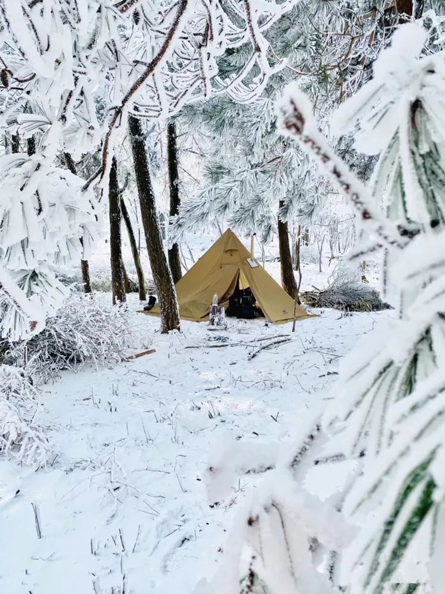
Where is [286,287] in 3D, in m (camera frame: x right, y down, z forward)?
(1.44, -0.20, 8.68)

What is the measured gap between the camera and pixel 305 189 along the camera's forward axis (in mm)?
6898

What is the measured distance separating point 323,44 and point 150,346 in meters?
4.09

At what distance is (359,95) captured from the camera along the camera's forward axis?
0.40m

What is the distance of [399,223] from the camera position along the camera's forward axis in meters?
0.39

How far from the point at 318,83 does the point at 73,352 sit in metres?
3.89

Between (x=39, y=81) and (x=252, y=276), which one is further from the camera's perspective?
(x=252, y=276)

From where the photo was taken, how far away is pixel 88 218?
4.01 ft

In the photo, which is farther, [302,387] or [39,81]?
[302,387]

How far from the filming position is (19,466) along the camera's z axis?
99.6 inches

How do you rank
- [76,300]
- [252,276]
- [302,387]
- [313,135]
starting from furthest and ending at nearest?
1. [252,276]
2. [76,300]
3. [302,387]
4. [313,135]

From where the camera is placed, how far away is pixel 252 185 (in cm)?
604

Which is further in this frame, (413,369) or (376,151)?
(376,151)

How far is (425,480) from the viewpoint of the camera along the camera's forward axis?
29cm

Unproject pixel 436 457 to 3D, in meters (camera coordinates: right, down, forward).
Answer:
(0.15, 0.12, 0.28)

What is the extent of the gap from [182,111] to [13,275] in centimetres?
591

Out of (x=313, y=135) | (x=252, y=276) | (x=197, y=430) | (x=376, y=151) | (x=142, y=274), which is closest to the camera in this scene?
(x=313, y=135)

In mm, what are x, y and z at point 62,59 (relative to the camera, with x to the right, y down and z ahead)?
(-459, -678, 1105)

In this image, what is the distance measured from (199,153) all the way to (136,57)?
7.20 m

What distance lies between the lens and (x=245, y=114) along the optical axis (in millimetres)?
5915

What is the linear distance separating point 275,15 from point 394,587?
1.77 metres

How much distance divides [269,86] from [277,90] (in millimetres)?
669

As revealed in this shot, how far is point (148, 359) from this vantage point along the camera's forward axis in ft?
16.0
